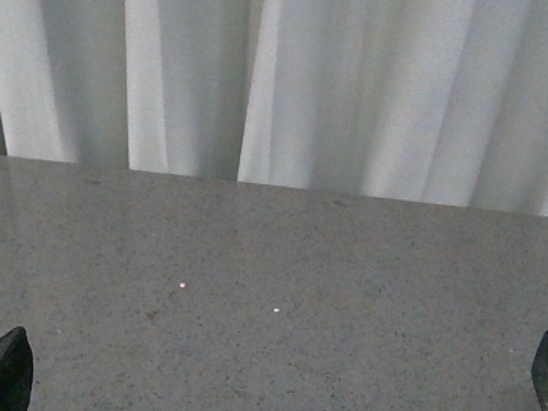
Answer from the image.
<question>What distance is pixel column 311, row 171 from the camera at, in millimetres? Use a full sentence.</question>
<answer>The camera sees pixel column 311, row 171 at a depth of 699 mm.</answer>
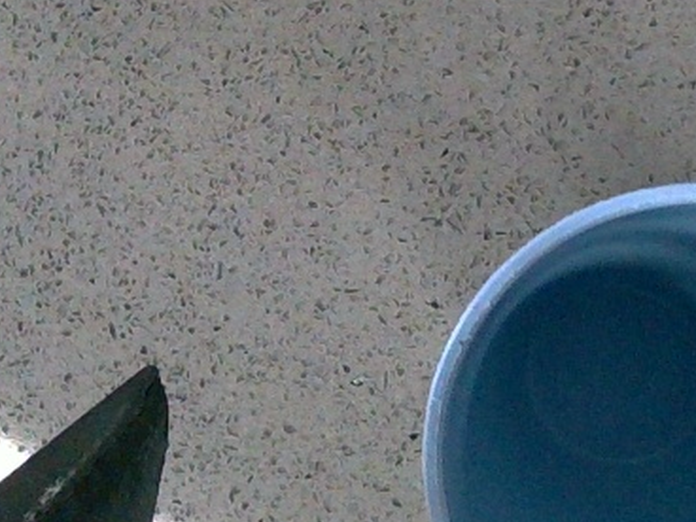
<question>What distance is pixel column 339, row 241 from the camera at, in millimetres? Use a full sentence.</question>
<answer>The camera sees pixel column 339, row 241 at a depth of 214 mm.</answer>
